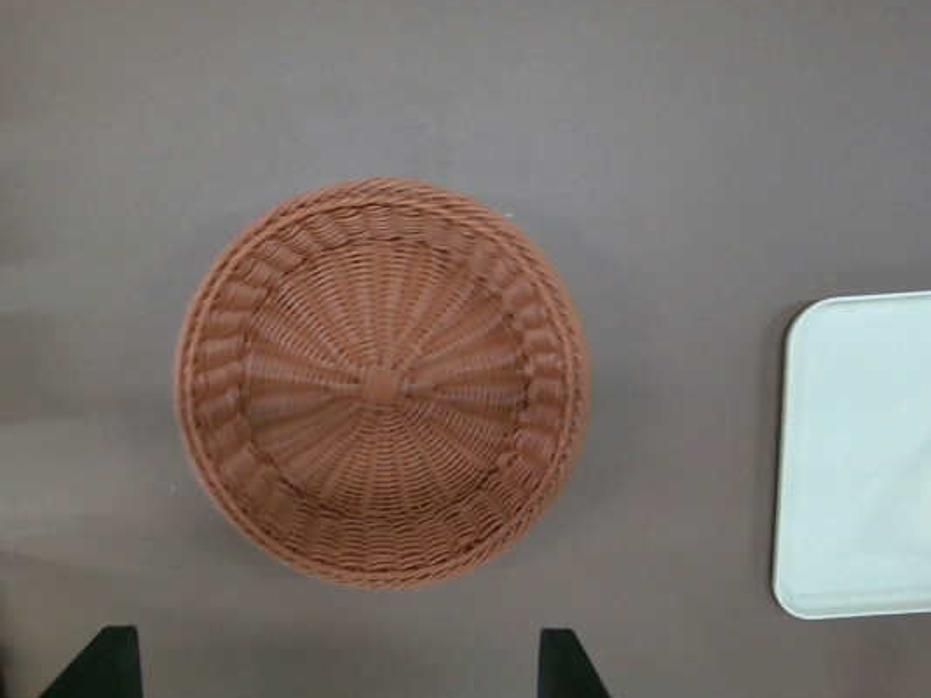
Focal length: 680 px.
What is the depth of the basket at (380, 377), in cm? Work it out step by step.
Actual span ≈ 28.9 cm
Edge pixels: (237, 238), (527, 528)
Span in the image = √((527 - 237)² + (528 - 238)²) = 410 px
Depth = focal length × actual span / span in the image = 680 × 28.9 / 410 = 47.9 cm
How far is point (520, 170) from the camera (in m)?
0.496
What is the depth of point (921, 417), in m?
0.530
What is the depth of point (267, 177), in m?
0.500
